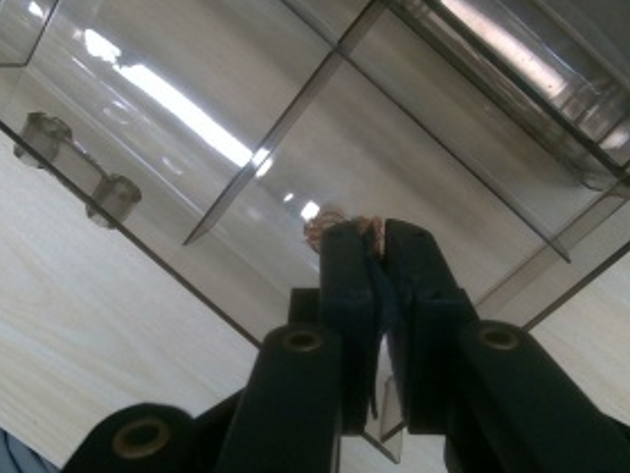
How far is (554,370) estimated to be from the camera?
6.3 centimetres

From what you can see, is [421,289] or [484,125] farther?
[484,125]

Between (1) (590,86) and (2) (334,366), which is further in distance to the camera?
(1) (590,86)

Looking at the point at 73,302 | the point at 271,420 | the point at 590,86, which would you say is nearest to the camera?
the point at 271,420

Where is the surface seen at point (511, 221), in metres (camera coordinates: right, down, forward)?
(0.068, -0.005, 0.165)

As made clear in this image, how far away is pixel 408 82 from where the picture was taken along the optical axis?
0.518ft

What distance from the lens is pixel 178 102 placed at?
6.56 inches

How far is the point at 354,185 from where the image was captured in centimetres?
16.8

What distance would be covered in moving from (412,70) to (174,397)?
0.149 metres

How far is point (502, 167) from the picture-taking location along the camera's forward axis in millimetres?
162

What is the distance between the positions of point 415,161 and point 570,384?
112 millimetres

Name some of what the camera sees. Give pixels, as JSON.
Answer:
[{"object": "small brownish scrap", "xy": [316, 230]}]

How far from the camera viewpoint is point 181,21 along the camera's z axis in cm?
16.1

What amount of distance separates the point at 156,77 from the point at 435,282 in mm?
128

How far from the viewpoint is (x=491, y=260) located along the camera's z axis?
0.555ft

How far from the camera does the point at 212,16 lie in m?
0.159

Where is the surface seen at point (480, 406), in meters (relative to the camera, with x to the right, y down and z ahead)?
(0.021, 0.022, 0.062)

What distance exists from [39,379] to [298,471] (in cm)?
18.4
